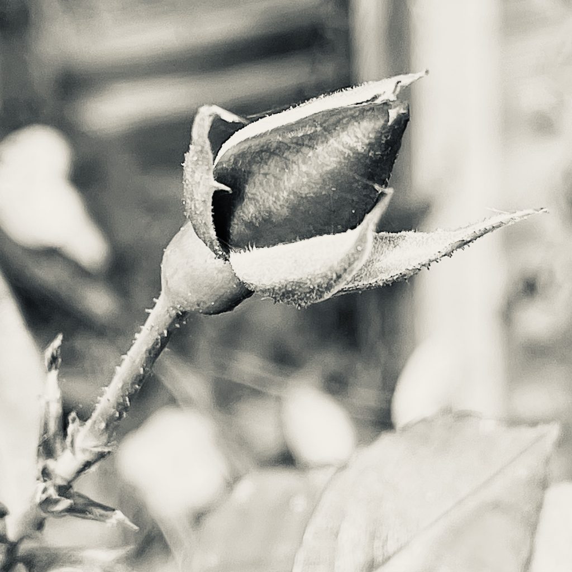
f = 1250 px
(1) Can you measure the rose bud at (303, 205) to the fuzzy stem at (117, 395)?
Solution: Around 3.5 cm.
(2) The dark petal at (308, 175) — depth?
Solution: Maybe 13.9 cm.
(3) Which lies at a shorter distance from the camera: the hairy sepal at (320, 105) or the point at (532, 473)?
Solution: Pretty sure it's the hairy sepal at (320, 105).
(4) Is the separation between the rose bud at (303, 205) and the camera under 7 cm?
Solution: no
